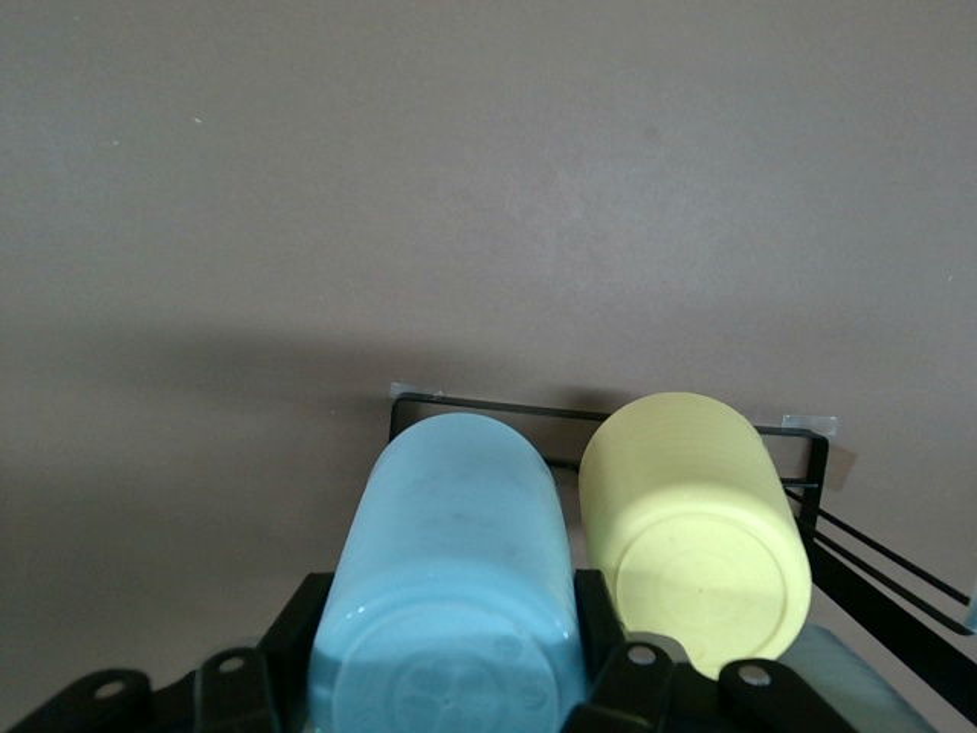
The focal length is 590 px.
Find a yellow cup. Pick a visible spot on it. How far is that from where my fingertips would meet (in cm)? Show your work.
Where the fingertips would meet: pixel (456, 596), depth ≈ 16.4 cm
Yellow cup: pixel (696, 529), depth ≈ 14.9 cm
Ahead = object depth − fingertip depth = 14.9 − 16.4 = -1.5 cm
Right of the fingertips ≈ 6.2 cm
Down from the fingertips ≈ -2.3 cm
Straight-line distance = √(ahead² + right² + down²) = √((-1.5)² + 6.2² + (-2.3)²) = 6.8 cm
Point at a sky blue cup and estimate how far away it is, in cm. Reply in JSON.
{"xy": [451, 571], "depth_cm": 11.5}
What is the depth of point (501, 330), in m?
0.305
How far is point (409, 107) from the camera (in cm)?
28.6
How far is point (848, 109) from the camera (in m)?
0.296
